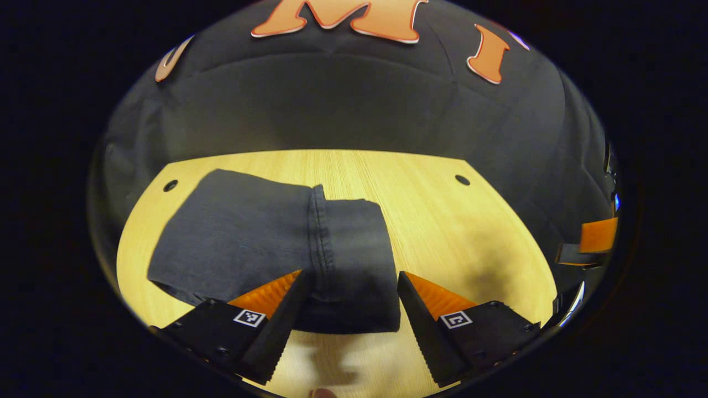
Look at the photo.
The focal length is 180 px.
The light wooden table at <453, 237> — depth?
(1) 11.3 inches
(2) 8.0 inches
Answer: (1)
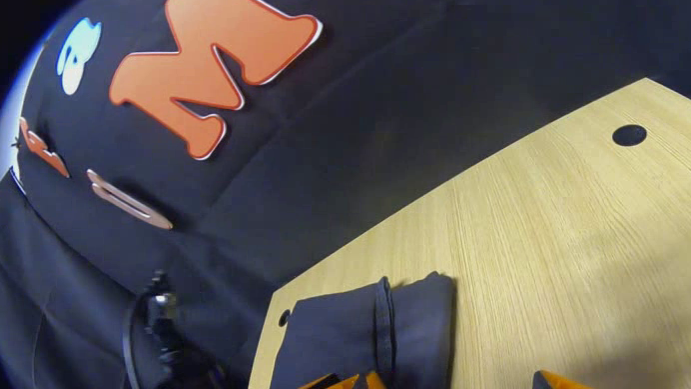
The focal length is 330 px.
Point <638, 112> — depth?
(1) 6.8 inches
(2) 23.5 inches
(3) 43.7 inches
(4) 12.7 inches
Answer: (4)
